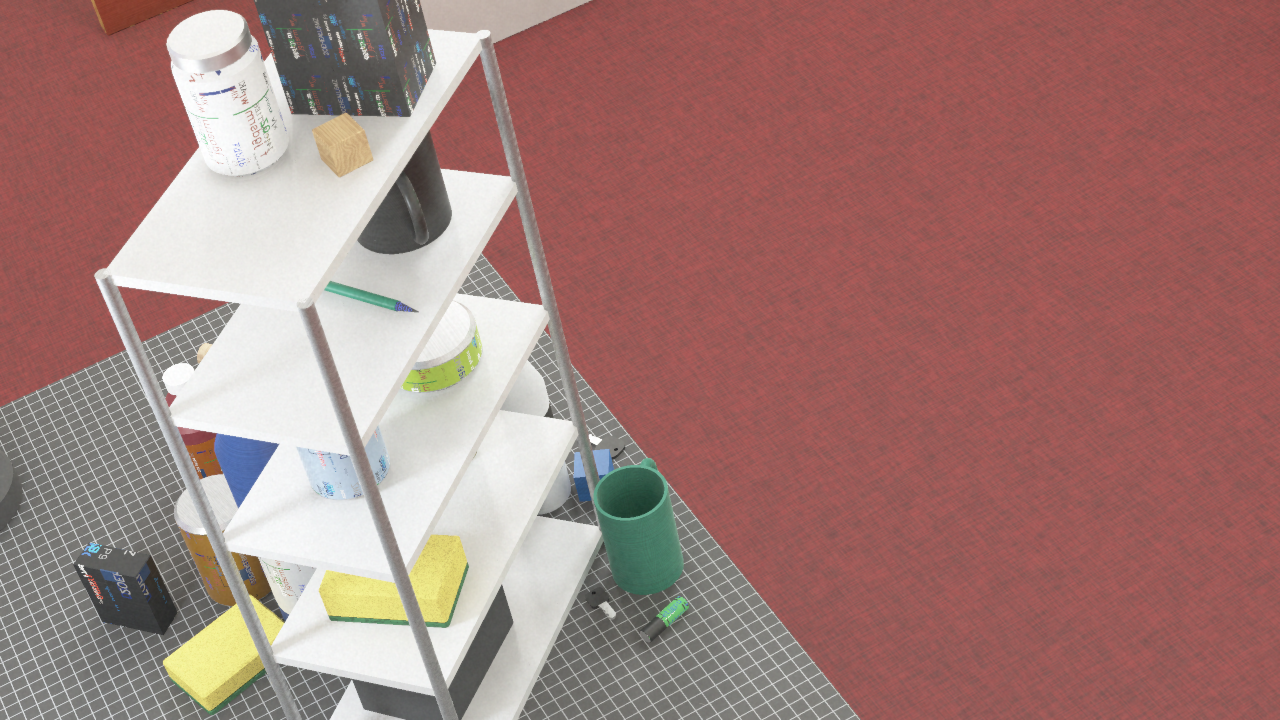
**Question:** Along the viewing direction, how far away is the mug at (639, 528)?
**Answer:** The depth is 1.92 m.

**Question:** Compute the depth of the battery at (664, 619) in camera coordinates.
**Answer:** Depth: 1.94 m.

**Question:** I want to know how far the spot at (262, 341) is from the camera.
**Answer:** Around 1.66 m.

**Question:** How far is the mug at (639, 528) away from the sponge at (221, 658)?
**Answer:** Just about 0.40 m.

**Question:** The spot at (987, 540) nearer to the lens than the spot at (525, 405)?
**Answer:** no

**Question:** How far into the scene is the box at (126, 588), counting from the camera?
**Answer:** I'd estimate 2.00 m.

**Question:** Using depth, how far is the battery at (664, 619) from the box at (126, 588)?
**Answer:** Estimated: 0.50 m.

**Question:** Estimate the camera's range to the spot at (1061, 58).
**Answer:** Maybe 3.56 m.

